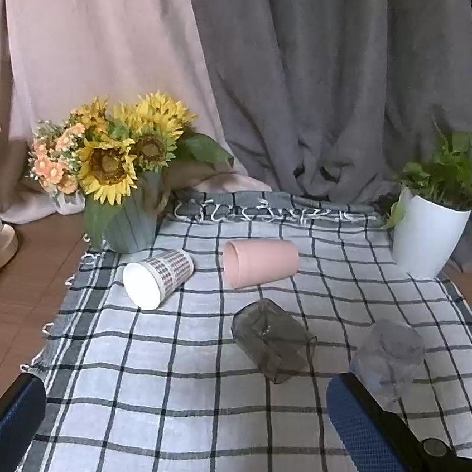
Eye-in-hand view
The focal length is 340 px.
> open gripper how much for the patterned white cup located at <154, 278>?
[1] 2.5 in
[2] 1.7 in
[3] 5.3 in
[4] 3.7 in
1
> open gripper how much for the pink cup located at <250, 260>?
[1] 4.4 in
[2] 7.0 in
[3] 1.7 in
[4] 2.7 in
4
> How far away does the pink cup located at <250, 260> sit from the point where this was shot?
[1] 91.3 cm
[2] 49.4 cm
2
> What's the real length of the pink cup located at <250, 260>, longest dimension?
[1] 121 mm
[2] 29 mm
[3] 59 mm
1
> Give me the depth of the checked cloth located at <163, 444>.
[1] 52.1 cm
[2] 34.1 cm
2
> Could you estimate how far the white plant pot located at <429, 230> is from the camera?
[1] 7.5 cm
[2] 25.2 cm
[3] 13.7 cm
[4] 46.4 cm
4
